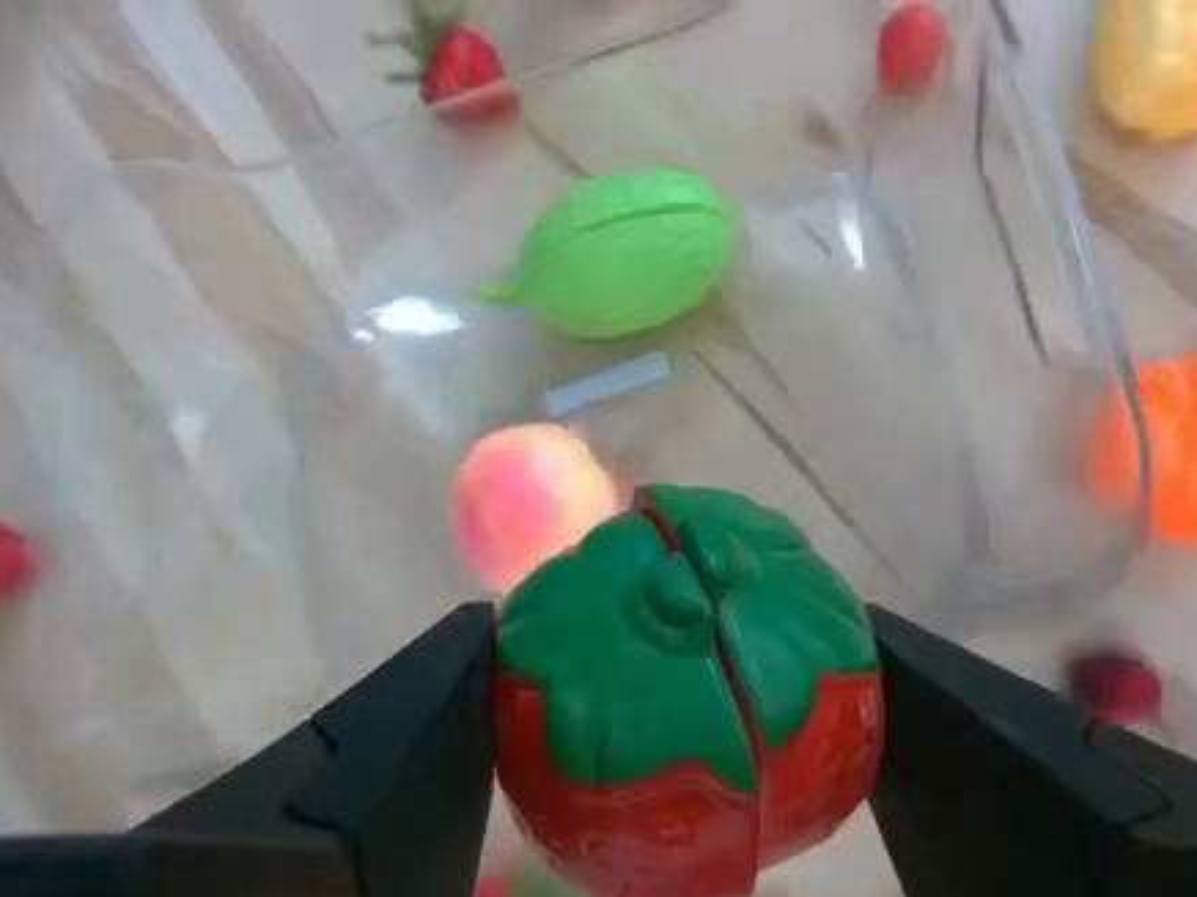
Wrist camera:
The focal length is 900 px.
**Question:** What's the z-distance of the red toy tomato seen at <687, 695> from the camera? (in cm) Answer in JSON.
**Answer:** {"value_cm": 8.4}

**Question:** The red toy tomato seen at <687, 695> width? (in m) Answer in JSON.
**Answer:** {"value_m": 0.042}

